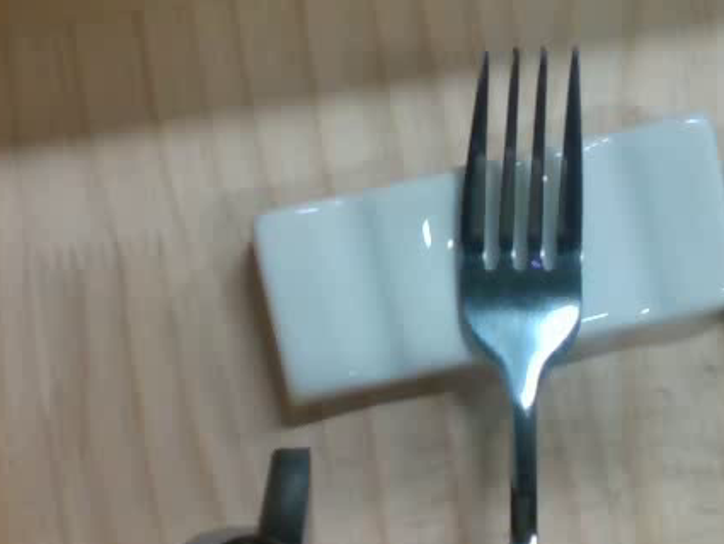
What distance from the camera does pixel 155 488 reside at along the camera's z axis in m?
0.24

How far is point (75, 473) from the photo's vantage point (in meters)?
0.25

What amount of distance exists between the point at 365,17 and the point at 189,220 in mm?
68

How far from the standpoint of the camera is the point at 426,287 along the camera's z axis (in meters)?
0.23

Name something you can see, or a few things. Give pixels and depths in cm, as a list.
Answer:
- white rest block [397, 289]: 23.1 cm

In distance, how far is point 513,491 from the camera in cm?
21.9

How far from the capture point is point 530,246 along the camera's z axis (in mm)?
228

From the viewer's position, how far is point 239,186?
0.26 metres

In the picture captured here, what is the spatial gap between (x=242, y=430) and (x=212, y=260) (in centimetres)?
4.3

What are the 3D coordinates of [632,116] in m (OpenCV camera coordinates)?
(0.066, -0.038, 0.255)

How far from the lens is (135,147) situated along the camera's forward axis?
0.853 feet

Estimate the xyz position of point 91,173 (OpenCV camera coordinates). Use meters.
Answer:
(-0.068, -0.025, 0.259)

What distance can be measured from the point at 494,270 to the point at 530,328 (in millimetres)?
15

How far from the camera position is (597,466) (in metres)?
0.24

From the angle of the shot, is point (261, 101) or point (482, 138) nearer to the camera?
point (482, 138)

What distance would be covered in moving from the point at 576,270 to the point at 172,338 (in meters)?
0.10

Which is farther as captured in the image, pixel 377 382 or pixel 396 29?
pixel 396 29
